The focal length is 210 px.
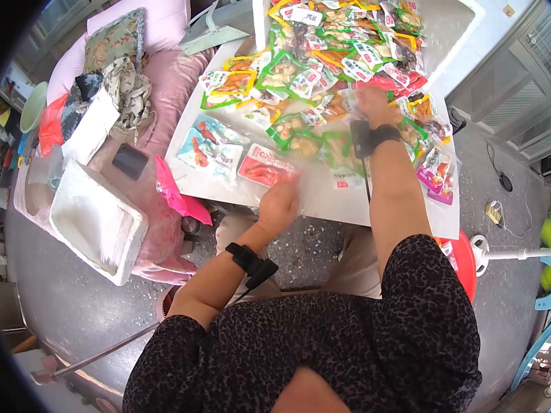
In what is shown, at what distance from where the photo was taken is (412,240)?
20.3cm

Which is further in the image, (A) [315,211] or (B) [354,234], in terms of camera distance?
(B) [354,234]

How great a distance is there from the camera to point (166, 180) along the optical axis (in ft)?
1.492

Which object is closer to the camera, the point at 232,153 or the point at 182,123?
the point at 232,153

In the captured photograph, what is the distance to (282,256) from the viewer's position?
34.38 inches

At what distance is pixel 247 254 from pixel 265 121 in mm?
296

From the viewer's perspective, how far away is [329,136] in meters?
0.447

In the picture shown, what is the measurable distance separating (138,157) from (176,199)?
227mm

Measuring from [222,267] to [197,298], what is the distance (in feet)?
0.222

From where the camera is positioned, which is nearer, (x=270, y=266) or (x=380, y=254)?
(x=380, y=254)

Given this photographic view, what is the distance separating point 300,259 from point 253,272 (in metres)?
0.516

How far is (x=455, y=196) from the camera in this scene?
411mm

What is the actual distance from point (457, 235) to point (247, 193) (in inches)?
21.79

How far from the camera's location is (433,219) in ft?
1.356

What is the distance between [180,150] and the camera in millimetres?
468

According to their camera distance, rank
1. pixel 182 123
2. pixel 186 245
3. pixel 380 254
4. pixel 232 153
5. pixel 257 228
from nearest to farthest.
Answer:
pixel 380 254 → pixel 257 228 → pixel 232 153 → pixel 182 123 → pixel 186 245

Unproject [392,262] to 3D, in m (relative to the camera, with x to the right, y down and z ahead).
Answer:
(0.134, 0.066, 0.211)

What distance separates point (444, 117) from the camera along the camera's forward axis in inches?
18.01

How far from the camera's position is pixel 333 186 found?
42.3 centimetres

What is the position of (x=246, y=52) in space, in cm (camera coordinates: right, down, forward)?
(-10.1, -45.9, 50.5)

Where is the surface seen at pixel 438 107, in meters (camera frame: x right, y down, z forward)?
(0.519, -0.329, 0.473)

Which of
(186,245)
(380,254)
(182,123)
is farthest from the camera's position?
(186,245)

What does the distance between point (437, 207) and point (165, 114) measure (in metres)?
0.808
